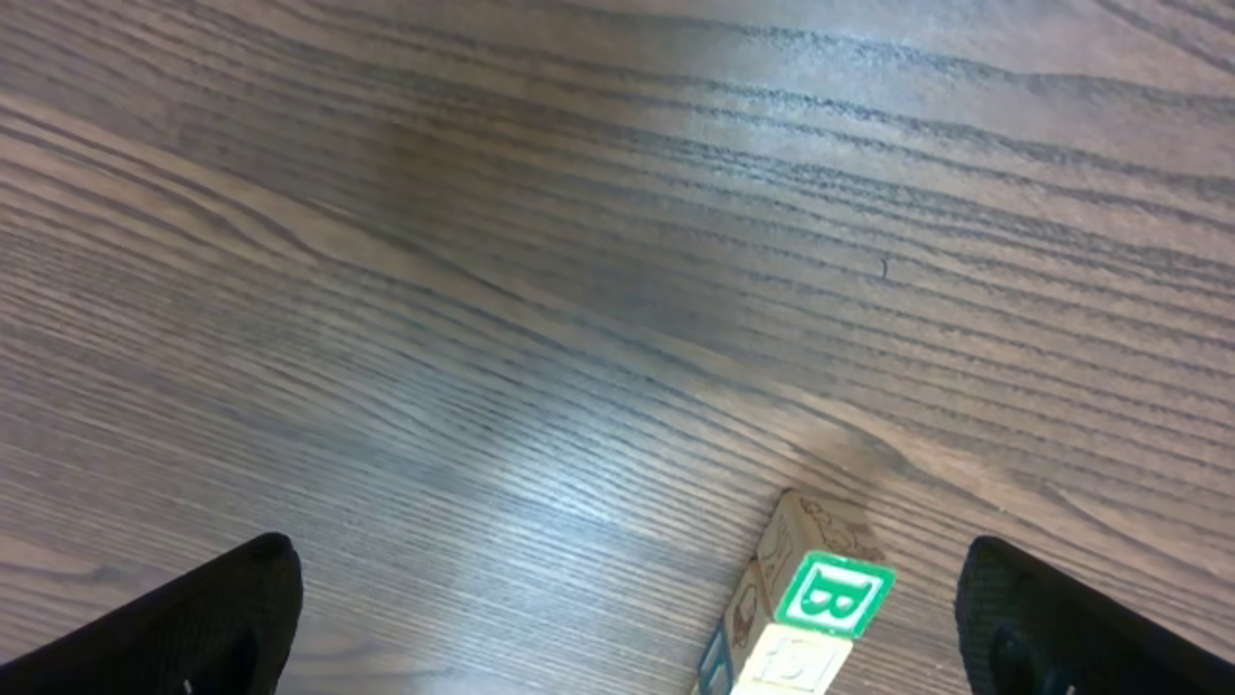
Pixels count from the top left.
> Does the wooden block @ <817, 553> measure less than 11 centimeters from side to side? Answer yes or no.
Yes.
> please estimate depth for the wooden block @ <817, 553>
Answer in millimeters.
184 millimeters.
